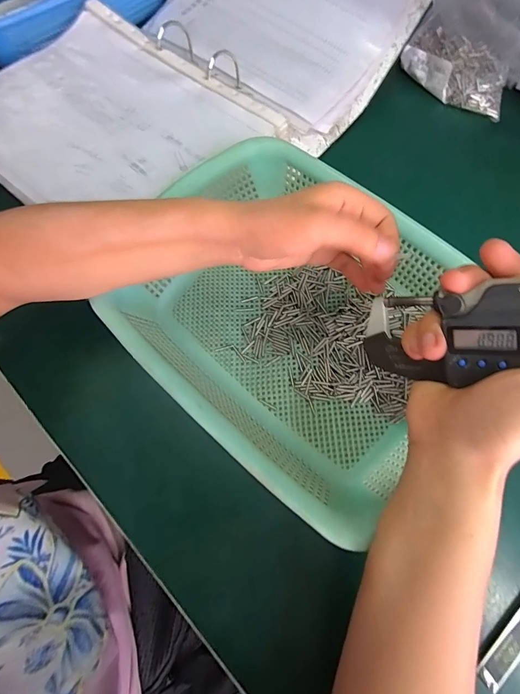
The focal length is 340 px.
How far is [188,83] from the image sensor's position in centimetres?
36.0

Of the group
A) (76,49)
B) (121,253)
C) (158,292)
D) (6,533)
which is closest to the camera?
(121,253)

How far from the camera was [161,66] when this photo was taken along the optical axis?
370mm

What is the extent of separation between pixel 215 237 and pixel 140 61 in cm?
32.5

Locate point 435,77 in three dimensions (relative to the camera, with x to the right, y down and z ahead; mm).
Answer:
(225, -347, 364)

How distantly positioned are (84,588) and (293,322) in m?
0.237

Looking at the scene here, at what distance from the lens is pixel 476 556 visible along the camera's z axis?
0.546 ft

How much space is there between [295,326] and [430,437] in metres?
0.173

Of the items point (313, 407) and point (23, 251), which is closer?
point (23, 251)

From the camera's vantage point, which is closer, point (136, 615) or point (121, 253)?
point (121, 253)

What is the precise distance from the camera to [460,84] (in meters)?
0.358

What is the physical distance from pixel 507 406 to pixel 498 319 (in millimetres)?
42

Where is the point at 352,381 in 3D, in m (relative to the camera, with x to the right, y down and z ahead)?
(0.087, 0.027, 0.306)

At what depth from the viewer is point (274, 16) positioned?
39.4cm

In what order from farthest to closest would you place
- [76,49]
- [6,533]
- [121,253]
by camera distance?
[76,49]
[6,533]
[121,253]

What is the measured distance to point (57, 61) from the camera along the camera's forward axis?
1.252 ft

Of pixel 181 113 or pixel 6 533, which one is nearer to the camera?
pixel 6 533

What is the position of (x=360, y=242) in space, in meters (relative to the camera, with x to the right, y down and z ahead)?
(0.061, -0.063, 0.187)

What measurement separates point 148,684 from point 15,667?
0.192m

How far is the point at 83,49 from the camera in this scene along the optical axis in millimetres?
384

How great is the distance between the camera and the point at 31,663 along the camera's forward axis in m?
0.222

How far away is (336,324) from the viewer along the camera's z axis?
317 mm

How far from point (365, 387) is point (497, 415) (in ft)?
0.501
